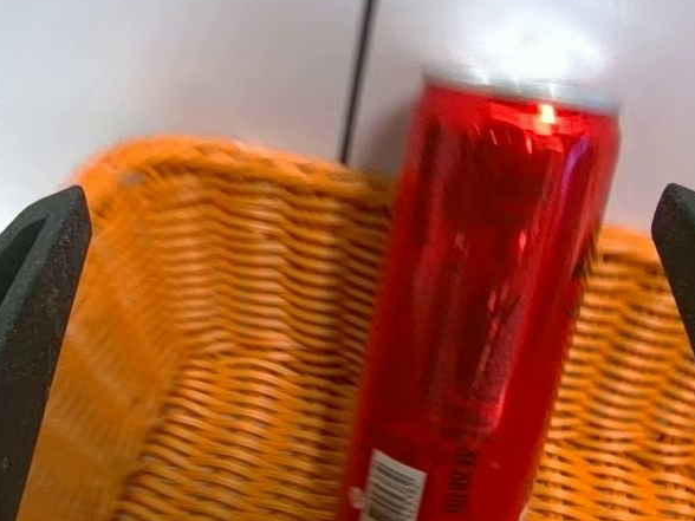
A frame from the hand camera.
> Give me the depth of the spot at (27, 62). Report lengths in inches.
10.6 inches.
> Depth to the spot at (331, 77), please. Report lengths in inches.
9.9 inches.
> Is the spot at (538, 438) nearer to the point the photo was taken from than the spot at (251, 119)? (yes/no)
Yes.
> How far back from the lens is the spot at (485, 415) in inches?
8.4 inches.
> Please report the distance between the lens and the spot at (241, 238). Report lengths in inches.
11.2 inches.
> distance from camera to the spot at (278, 111) in inches?
10.5 inches.
